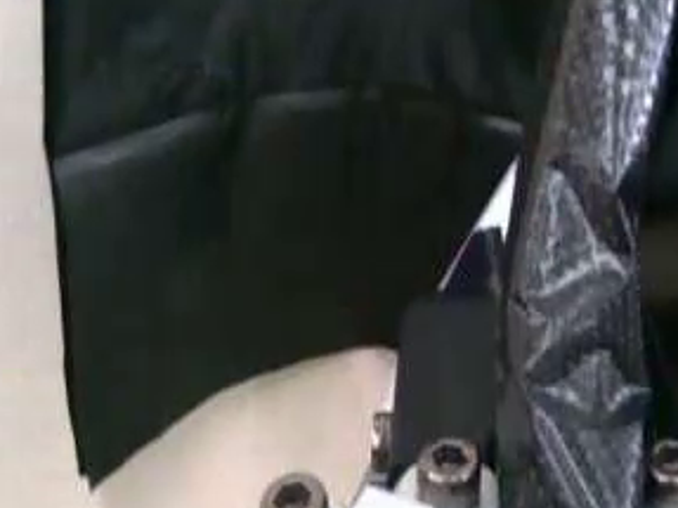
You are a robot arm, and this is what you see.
Report the depth value at pixel (509, 3).
Options: 70.7 centimetres | 34.7 centimetres
34.7 centimetres
which one closer to camera, pixel (114, 504) or pixel (471, 395)?
Options: pixel (114, 504) | pixel (471, 395)
pixel (471, 395)
Does pixel (209, 128) lie beyond 70 centimetres of the camera?
Options: No | Yes
No
Could you tell me how far apart pixel (579, 435) and pixel (376, 135) really are?
Options: 45.6 centimetres | 30.1 centimetres
30.1 centimetres
What depth does the camera see pixel (242, 190) at?
Options: 35.6 centimetres | 17.8 centimetres | 8.9 centimetres
35.6 centimetres
